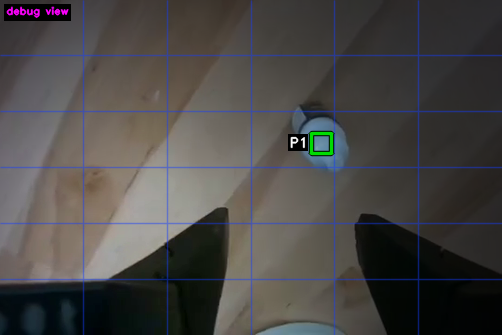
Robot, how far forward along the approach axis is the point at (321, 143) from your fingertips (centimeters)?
0.9 cm

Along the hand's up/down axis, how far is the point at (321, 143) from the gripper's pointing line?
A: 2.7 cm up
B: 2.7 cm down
A

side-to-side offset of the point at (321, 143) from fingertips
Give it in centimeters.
0.9 cm right

